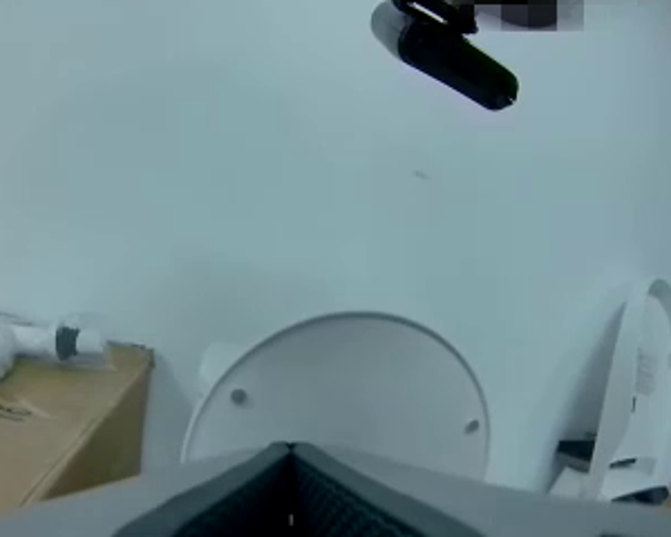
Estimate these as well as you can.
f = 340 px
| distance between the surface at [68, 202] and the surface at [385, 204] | 52.6 centimetres |
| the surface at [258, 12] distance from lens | 49.1 centimetres |
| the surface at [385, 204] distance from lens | 56.8 centimetres |
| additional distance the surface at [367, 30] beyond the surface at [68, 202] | 10.5 centimetres |
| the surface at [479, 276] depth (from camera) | 62.5 centimetres |
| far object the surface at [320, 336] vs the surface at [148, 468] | the surface at [148, 468] |
